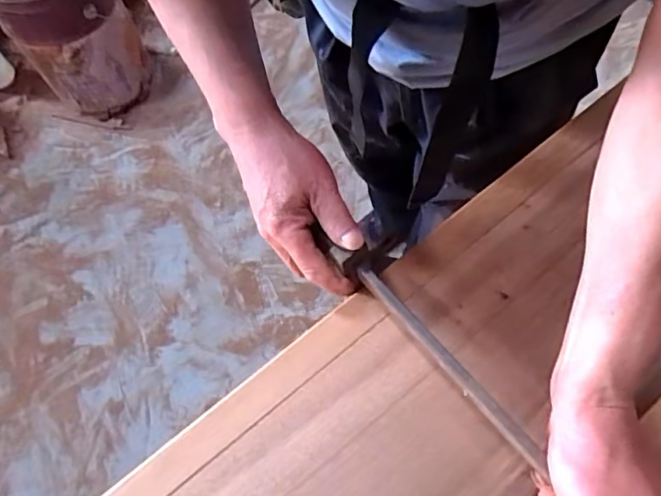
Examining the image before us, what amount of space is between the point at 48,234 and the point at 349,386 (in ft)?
3.95

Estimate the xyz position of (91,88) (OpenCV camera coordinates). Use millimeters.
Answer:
(-593, -393, 1405)

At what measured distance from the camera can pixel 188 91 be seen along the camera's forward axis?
62.42 inches

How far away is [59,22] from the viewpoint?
1261 millimetres

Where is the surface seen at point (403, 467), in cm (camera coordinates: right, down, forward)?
(5.5, 16.4, 38.5)

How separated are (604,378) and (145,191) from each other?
1.29 meters

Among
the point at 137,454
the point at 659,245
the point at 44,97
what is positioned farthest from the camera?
the point at 44,97

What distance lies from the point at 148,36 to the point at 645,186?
1.54 meters

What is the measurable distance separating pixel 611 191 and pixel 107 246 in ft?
4.07

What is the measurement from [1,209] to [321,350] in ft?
4.25

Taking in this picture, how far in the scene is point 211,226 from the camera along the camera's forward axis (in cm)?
134.9

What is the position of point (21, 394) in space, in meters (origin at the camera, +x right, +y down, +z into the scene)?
(-0.674, 0.325, 1.199)

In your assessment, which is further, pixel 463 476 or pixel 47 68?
pixel 47 68

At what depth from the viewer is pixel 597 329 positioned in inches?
12.47

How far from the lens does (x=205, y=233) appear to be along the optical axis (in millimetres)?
1343

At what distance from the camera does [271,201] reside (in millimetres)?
399

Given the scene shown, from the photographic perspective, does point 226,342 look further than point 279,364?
Yes

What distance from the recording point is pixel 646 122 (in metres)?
0.32

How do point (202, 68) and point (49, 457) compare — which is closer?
point (202, 68)

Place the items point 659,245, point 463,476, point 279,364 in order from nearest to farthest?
point 659,245, point 463,476, point 279,364

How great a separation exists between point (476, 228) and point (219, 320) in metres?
0.88

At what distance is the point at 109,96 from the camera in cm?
144.3

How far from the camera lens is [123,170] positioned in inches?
56.43
